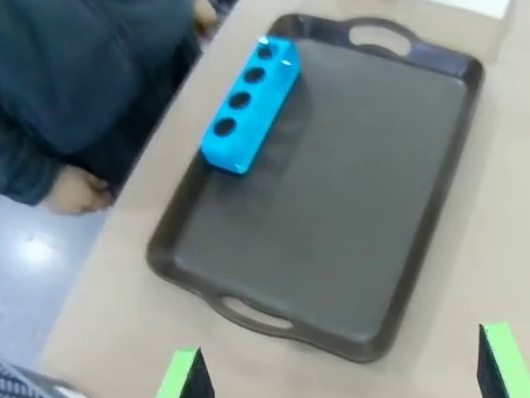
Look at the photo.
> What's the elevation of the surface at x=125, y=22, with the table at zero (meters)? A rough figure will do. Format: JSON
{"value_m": 0.11}
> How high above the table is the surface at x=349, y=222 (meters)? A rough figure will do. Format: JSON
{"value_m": 0.00}
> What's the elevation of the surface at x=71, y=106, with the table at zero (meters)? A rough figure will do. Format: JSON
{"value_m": 0.07}
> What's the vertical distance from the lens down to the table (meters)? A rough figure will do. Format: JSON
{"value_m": 0.51}
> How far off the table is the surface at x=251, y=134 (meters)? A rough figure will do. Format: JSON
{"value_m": 0.04}
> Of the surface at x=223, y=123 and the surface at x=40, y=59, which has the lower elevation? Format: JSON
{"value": "surface at x=223, y=123"}
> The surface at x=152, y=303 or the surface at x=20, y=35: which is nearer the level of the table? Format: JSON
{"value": "surface at x=152, y=303"}
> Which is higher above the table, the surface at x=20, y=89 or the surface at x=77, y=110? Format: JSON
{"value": "surface at x=20, y=89"}
